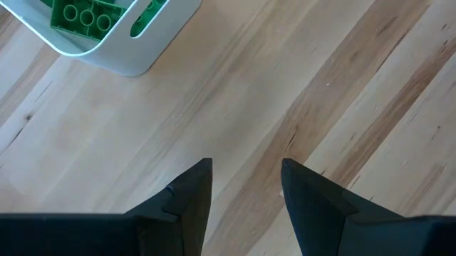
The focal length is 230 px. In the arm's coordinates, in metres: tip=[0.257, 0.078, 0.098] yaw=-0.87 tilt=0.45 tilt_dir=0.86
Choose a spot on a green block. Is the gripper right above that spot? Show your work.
Green block: pixel (86, 18)
Where the gripper would land: (249, 161)
Offset right in the image ≈ -0.141 m
Offset up in the image ≈ 0.126 m
Image right, in the arm's axes = (cos(yaw), sin(yaw)) = (cos(-0.87), sin(-0.87)) = (0.645, -0.764)
Image up, in the arm's axes = (-sin(yaw), cos(yaw)) = (0.764, 0.645)
Move = offset right × image right + offset up × image up = -0.141 × (0.645, -0.764) + 0.126 × (0.764, 0.645) = (0.005, 0.189) m
Goal = tip + move = (0.257, 0.078) + (0.005, 0.189) = (0.262, 0.267) m
Length of the move = √(0.005² + 0.189²) = 0.189 m
Lined up (within 0.02 m)? 0.189 ≥ 0.02, so no
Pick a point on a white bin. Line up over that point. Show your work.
White bin: pixel (124, 53)
Where the gripper would land: (249, 161)
Offset right in the image ≈ -0.099 m
Offset up in the image ≈ 0.087 m
Image right, in the arm's axes = (cos(yaw), sin(yaw)) = (cos(-0.87), sin(-0.87)) = (0.645, -0.764)
Image up, in the arm's axes = (-sin(yaw), cos(yaw)) = (0.764, 0.645)
Move = offset right × image right + offset up × image up = -0.099 × (0.645, -0.764) + 0.087 × (0.764, 0.645) = (0.003, 0.132) m
Goal = tip + move = (0.257, 0.078) + (0.003, 0.132) = (0.260, 0.210) m
Length of the move = √(0.003² + 0.132²) = 0.132 m
Already lined up (within 0.02 m)? 0.132 ≥ 0.02, so no
